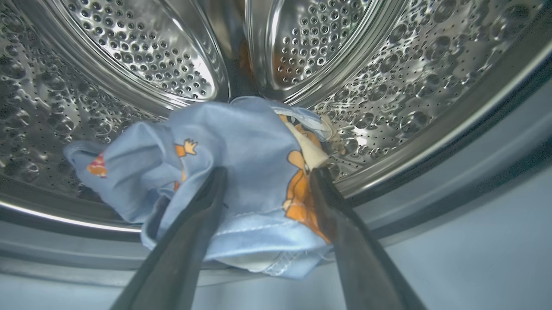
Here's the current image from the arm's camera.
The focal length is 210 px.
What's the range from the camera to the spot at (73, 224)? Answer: Maybe 13.8cm.
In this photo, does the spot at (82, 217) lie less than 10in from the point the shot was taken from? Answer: Yes.
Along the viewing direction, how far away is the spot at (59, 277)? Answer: It's roughly 11.8cm from the lens.
